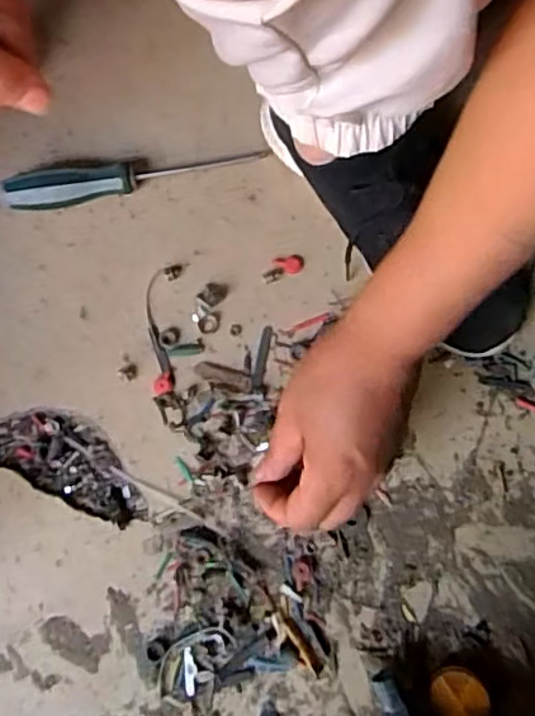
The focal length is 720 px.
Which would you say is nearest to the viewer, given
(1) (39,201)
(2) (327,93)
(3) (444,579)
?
(2) (327,93)

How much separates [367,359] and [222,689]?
9.45 inches

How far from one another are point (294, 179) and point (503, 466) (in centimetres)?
25.2

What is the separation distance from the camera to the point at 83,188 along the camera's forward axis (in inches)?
20.28

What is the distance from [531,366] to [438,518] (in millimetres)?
121

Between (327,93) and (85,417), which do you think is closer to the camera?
(327,93)

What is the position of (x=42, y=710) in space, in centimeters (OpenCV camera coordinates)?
(-14.0, 21.9, 46.6)

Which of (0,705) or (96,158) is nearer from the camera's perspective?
(0,705)

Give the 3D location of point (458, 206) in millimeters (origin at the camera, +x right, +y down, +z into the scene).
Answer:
(84, -66, 309)

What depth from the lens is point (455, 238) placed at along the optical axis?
31.2 cm

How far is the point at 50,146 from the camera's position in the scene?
54.5 centimetres

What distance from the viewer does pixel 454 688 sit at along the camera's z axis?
436mm

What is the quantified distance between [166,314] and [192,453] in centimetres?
10.0

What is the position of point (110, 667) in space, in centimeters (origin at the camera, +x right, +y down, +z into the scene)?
(-9.9, 19.5, 47.0)

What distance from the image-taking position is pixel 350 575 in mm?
469

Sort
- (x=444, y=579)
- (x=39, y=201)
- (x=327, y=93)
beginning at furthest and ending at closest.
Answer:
(x=39, y=201), (x=444, y=579), (x=327, y=93)

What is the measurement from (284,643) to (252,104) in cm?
37.9

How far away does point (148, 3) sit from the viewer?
558 mm

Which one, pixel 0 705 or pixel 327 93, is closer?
pixel 327 93

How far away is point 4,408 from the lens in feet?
1.676

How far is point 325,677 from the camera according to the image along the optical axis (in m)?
0.457

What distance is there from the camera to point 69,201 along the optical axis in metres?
0.519

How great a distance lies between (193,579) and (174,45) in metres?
0.396
